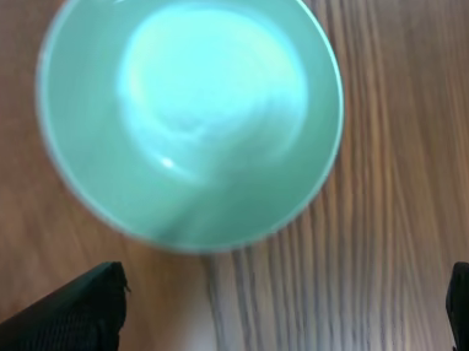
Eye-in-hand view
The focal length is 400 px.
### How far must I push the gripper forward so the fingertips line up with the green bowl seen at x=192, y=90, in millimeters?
122mm

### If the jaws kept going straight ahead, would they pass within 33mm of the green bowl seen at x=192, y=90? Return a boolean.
False

